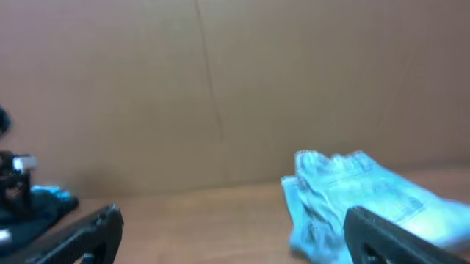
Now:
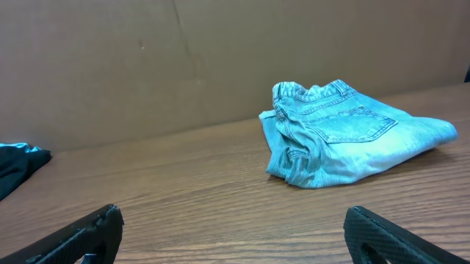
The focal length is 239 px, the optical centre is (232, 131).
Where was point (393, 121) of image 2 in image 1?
[421, 204]
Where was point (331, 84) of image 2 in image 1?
[354, 157]
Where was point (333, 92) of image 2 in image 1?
[356, 166]
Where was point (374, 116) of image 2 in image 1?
[400, 196]
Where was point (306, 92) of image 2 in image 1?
[329, 162]
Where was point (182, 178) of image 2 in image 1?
[203, 241]
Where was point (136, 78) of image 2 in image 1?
[169, 136]
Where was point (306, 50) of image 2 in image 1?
[329, 122]
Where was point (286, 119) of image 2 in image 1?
[309, 190]
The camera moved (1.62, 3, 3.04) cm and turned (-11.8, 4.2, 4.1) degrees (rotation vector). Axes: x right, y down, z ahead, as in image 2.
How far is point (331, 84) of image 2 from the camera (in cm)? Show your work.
Match in image 1: (354, 157)
Lens distortion: small
With the camera's turn undone = (354, 157) rotated by (11.8, -4.2, -4.1) degrees = (333, 100)
Shift in y = 100 − 84 = 16 px
Pixels from centre = 100 − 131 = -31 px
Depth = (focal length × move down − pixels from centre × move ahead) ÷ shift = (239 × 3 − (-31) × 3.04) ÷ 16 = (717 − (-94.24)) ÷ 16 = 811.24 ÷ 16 = 50.7 cm
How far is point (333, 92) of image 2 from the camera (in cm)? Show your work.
Match in image 1: (356, 166)
Lens distortion: small
With the camera's turn undone = (356, 166) rotated by (11.8, -4.2, -4.1) degrees = (334, 108)
Shift in y = 108 − 92 = 16 px
Pixels from centre = 108 − 131 = -23 px
Depth = (focal length × move down − pixels from centre × move ahead) ÷ shift = (239 × 3 − (-23) × 3.04) ÷ 16 = (717 − (-69.92)) ÷ 16 = 786.92 ÷ 16 = 49.2 cm
